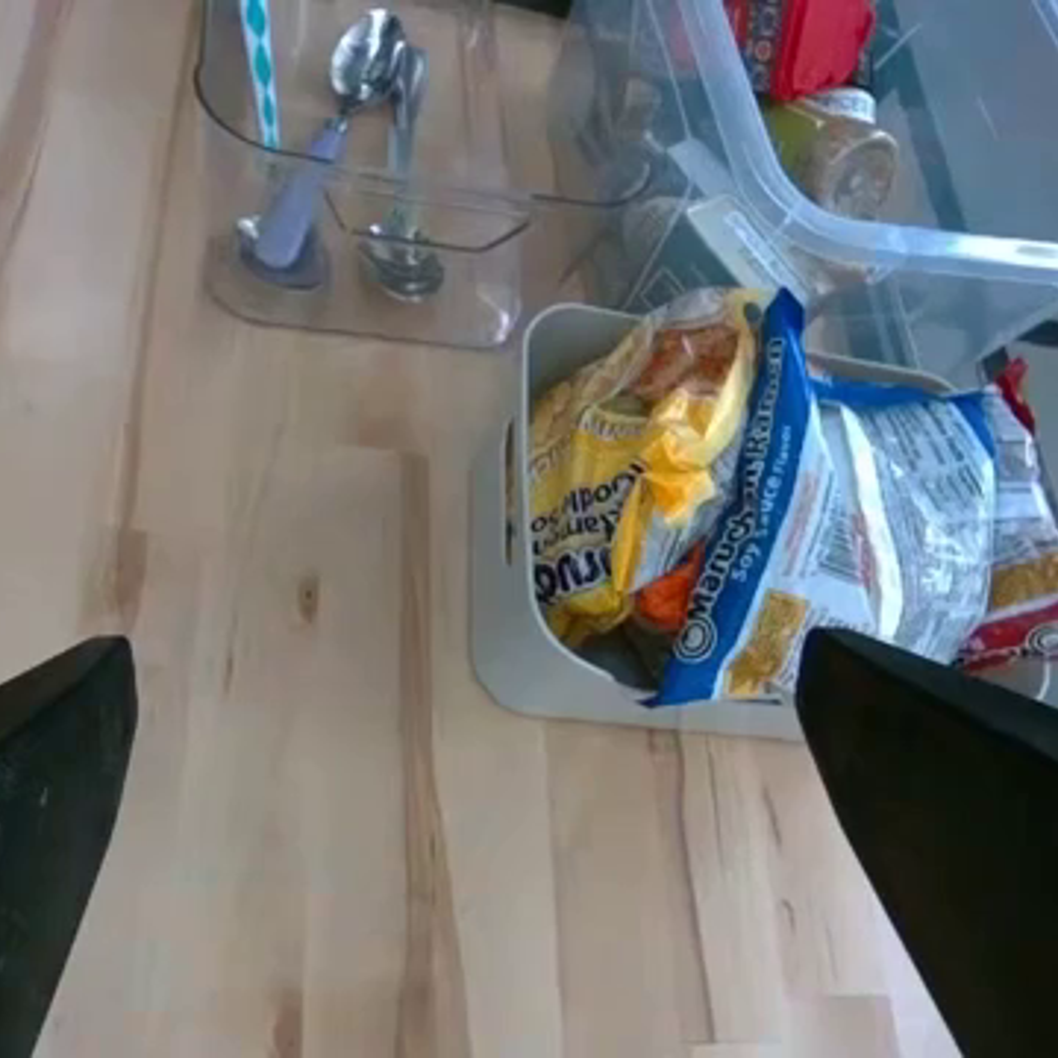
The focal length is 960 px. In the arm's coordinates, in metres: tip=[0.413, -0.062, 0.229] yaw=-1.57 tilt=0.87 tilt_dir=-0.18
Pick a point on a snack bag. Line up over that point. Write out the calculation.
Snack bag: pixel (636, 421)
Spot straight below the gripper: (282, 911)
Gap right in the image ≈ 0.097 m
Gap up in the image ≈ 0.139 m
Image right, in the arm's axes = (cos(yaw), sin(yaw)) = (cos(-1.57), sin(-1.57)) = (0.001, -1.000)
Image up, in the arm's axes = (-sin(yaw), cos(yaw)) = (1.000, 0.001)
Move = gap right × image right + gap up × image up = 0.097 × (0.001, -1.000) + 0.139 × (1.000, 0.001) = (0.139, -0.097) m
Goal = tip + move = (0.413, -0.062) + (0.139, -0.097) = (0.552, -0.159) m
Distance to move = √(0.139² + (-0.097)²) = 0.169 m
Lined up before the move (within 0.02 m)? 0.169 ≥ 0.02, so no
